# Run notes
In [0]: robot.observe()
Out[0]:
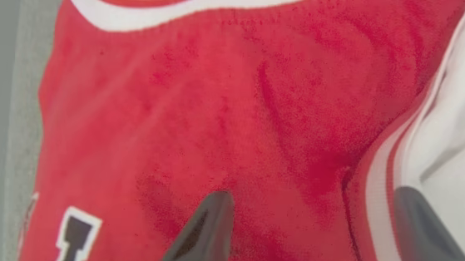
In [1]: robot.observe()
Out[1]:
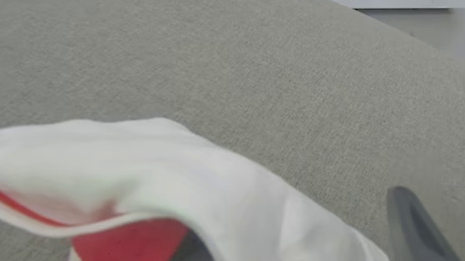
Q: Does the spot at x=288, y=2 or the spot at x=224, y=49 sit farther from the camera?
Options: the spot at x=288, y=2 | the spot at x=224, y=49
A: the spot at x=288, y=2
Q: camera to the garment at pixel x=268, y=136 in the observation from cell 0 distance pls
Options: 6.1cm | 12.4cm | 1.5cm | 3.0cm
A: 12.4cm
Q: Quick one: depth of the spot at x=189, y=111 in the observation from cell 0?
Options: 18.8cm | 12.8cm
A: 12.8cm
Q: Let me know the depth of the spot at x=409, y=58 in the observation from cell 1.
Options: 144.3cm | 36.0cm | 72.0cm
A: 36.0cm
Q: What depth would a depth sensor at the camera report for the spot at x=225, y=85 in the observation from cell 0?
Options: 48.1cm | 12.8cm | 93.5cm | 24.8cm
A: 12.8cm
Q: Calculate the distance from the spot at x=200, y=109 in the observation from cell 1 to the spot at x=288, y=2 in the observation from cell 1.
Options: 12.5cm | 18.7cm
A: 18.7cm
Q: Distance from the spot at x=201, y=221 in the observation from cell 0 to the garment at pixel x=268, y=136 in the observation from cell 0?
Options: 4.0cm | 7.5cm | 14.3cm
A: 4.0cm
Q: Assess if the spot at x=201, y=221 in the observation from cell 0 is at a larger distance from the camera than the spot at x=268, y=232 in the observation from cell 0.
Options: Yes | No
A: No
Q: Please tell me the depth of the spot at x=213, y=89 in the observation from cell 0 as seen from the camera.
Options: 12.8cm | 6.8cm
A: 12.8cm
